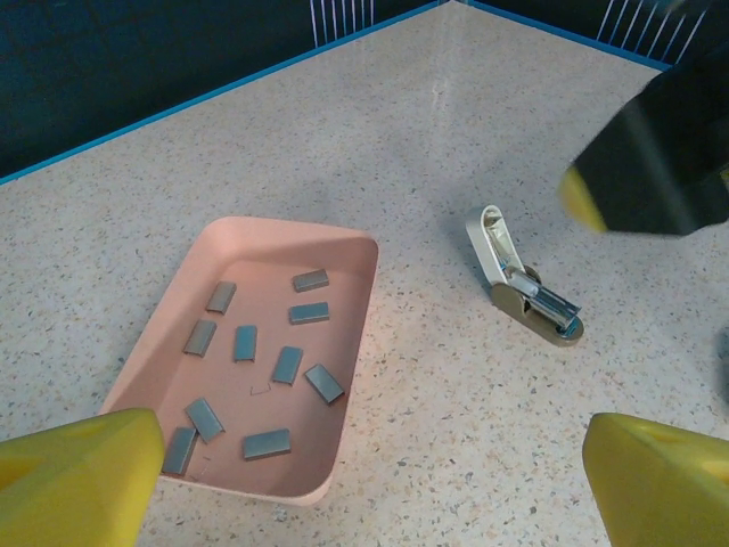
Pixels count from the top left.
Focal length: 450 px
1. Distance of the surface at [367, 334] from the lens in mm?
About 312 mm from the camera.
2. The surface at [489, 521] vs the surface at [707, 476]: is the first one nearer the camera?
nope
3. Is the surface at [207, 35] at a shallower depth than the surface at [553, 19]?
yep
